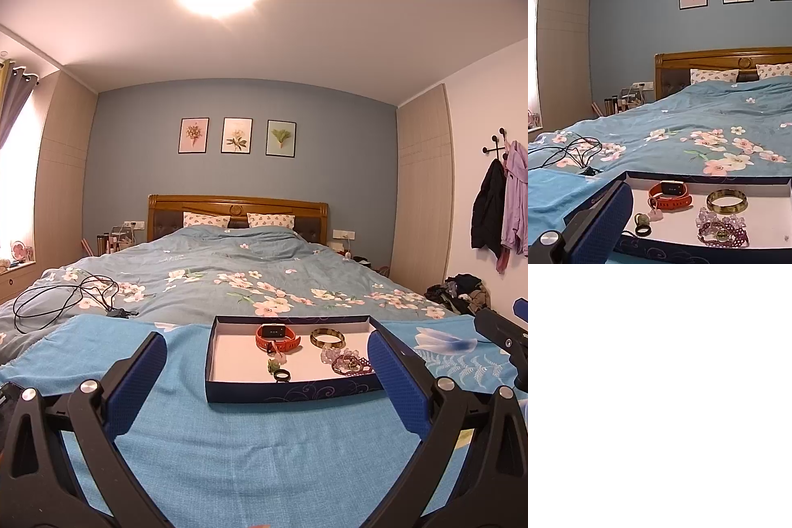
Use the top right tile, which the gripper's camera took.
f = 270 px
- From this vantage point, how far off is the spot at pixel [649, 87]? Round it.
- 2.8 m.
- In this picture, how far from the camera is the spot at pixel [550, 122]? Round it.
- 2.6 m.
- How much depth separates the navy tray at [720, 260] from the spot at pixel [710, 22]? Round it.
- 2.1 m.
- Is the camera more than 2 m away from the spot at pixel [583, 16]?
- Yep.
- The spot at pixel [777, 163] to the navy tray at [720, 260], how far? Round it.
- 0.5 m.
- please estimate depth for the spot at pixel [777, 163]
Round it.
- 0.7 m.
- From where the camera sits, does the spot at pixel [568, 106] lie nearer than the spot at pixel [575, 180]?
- Nope.
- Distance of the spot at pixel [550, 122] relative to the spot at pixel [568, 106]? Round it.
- 0.3 m.
